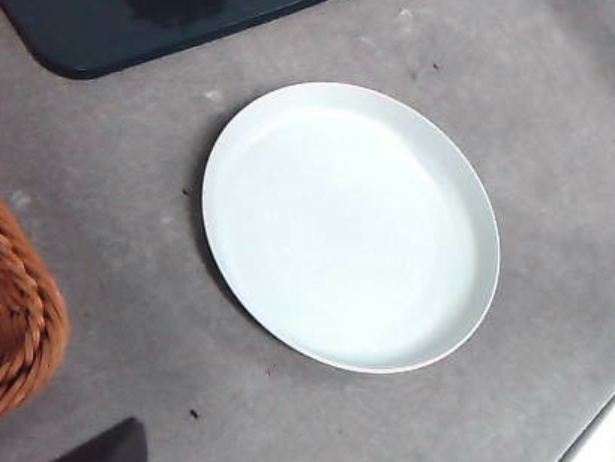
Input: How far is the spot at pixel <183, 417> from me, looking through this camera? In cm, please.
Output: roughly 33.9 cm
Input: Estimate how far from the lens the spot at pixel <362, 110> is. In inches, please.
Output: roughly 17.6 in
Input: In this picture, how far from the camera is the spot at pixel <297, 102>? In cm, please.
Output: roughly 43.0 cm
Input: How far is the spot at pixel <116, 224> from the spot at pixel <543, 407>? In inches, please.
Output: roughly 10.7 in
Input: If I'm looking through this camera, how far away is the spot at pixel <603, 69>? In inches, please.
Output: roughly 22.4 in
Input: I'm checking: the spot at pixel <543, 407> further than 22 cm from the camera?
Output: yes
